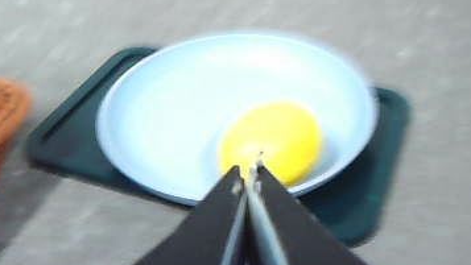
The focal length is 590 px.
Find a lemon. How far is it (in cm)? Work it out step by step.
Pixel: (280, 133)
Edges: (225, 130), (321, 148)
Span in the image = sqrt((321 - 225)**2 + (148 - 130)**2) = 98 px
Actual span ~ 6.2 cm
Depth = focal length * actual span / span in the image = 590 * 6.2 / 98 = 37.3 cm
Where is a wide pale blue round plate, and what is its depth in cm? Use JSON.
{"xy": [162, 119], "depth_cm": 45.0}
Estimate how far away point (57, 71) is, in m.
0.534
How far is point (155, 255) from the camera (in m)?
0.090
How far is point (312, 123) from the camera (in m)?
0.379
